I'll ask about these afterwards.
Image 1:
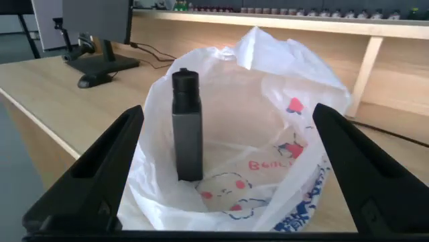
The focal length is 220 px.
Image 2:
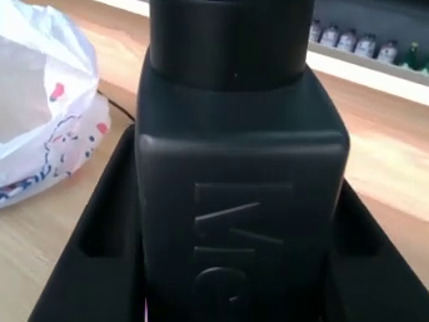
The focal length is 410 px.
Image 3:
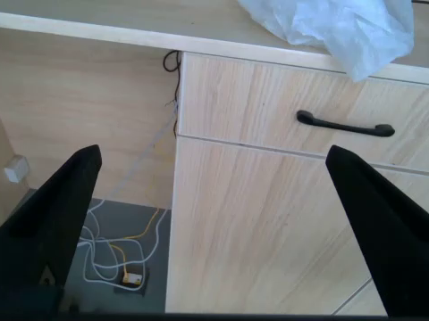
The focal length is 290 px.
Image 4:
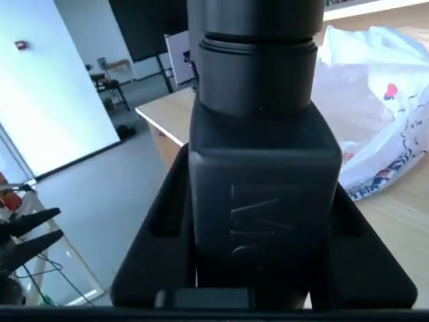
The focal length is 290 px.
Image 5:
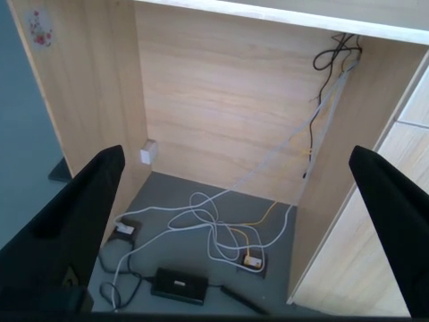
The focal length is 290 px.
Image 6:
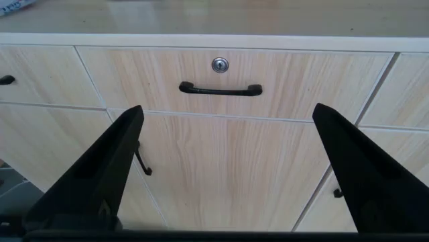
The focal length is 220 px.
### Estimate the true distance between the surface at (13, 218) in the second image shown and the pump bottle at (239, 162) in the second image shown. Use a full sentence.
As the crow flies, the surface at (13, 218) in the second image shown to the pump bottle at (239, 162) in the second image shown is 33.1 centimeters.

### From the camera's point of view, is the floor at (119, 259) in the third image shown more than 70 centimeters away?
Yes

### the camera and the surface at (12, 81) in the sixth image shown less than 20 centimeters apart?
No

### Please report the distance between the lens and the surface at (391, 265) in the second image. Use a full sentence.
The camera sees the surface at (391, 265) in the second image at a depth of 8.1 centimeters.

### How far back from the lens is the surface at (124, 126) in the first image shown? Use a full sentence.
Looking through the camera, the surface at (124, 126) in the first image shown is about 10.0 centimeters away.

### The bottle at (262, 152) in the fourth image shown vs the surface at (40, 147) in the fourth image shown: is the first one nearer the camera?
Yes

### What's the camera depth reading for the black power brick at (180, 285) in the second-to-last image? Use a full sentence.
From where the picture was taken, the black power brick at (180, 285) in the second-to-last image is about 104.1 centimeters away.

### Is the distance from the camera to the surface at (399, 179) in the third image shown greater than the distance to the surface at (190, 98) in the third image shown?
Yes

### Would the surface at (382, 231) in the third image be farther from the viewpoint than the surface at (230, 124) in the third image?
No

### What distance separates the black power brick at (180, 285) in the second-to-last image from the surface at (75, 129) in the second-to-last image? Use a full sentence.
The distance of the black power brick at (180, 285) in the second-to-last image from the surface at (75, 129) in the second-to-last image is about 62.8 centimeters.

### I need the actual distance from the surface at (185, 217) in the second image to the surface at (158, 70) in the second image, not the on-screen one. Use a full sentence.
The distance of the surface at (185, 217) in the second image from the surface at (158, 70) in the second image is about 2.9 centimeters.

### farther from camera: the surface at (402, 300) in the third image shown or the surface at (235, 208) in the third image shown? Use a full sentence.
Of the surface at (402, 300) in the third image shown and the surface at (235, 208) in the third image shown, the more remote from the camera is the surface at (235, 208) in the third image shown.

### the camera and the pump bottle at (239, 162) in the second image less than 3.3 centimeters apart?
No

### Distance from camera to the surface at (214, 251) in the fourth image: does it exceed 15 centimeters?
No

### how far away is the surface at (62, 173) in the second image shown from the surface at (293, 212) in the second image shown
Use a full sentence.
Measured point to point, the surface at (293, 212) in the second image shown and the surface at (62, 173) in the second image shown are 36.7 centimeters apart.

